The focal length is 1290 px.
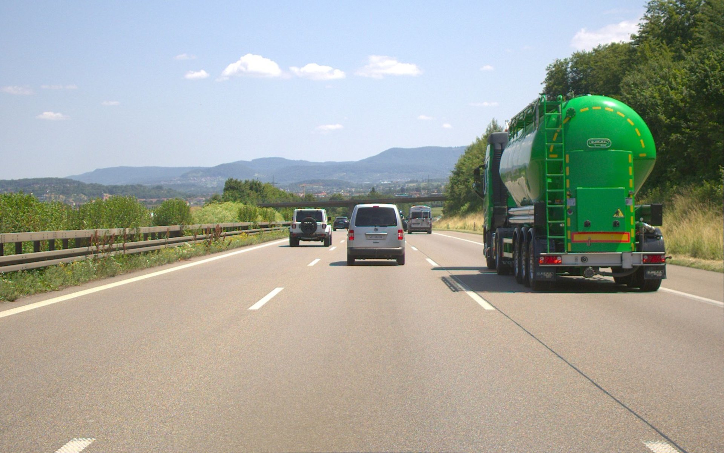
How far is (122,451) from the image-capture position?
814 centimetres

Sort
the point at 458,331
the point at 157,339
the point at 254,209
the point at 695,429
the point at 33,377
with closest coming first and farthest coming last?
the point at 695,429
the point at 33,377
the point at 157,339
the point at 458,331
the point at 254,209

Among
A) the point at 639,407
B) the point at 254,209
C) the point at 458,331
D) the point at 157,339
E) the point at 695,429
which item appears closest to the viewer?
the point at 695,429

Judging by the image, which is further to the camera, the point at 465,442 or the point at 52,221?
the point at 52,221

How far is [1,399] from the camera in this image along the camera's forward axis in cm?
1040

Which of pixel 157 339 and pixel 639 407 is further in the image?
pixel 157 339

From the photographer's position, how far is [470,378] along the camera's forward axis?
11886 millimetres

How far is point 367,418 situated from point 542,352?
5002 mm

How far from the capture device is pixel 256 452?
26.8 ft

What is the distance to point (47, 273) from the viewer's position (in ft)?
81.3

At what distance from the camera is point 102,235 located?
108 feet

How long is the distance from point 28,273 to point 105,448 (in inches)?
673

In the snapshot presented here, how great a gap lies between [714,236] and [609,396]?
35.4 m

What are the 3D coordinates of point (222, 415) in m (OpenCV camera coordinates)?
(-1.02, 1.43, 9.59)

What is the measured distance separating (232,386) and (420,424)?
2.48 meters

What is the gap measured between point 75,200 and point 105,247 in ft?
15.6

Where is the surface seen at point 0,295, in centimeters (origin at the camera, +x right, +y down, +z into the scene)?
(-595, 120, 2143)

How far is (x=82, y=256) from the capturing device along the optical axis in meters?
29.0

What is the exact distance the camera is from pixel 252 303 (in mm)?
21145

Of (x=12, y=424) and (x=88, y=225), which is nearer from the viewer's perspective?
(x=12, y=424)

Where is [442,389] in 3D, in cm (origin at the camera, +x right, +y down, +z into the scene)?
(72, 143, 1115)

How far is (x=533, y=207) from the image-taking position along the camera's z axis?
1091 inches

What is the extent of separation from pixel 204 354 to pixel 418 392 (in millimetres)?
3484
